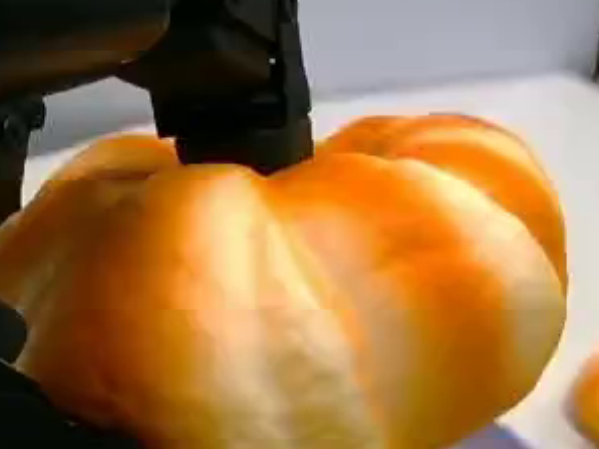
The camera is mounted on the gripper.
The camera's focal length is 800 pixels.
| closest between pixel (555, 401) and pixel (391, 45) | Pixel (555, 401) |
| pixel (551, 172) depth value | 546mm |
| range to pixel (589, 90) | 705mm |
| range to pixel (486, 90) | 667mm |
